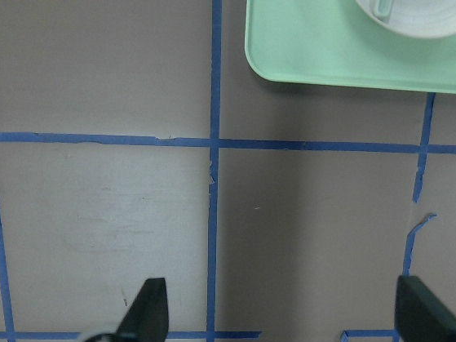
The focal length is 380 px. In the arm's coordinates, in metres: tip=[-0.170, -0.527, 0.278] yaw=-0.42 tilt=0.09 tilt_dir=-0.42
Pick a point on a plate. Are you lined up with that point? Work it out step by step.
Plate: pixel (412, 18)
Spot straight below the gripper: (247, 179)
Offset right in the image ~ 0.172 m
Offset up in the image ~ 0.166 m
Image right, in the arm's axes = (cos(yaw), sin(yaw)) = (cos(-0.42), sin(-0.42)) = (0.913, -0.408)
Image up, in the arm's axes = (-sin(yaw), cos(yaw)) = (0.408, 0.913)
Move = offset right * image right + offset up * image up = 0.172 * (0.913, -0.408) + 0.166 * (0.408, 0.913) = (0.225, 0.081) m
Target = tip + move = (-0.170, -0.527) + (0.225, 0.081) = (0.055, -0.446) m
Distance to move = sqrt(0.225**2 + 0.081**2) = 0.239 m
Lined up (within 0.02 m)? 0.239 >= 0.02, so no
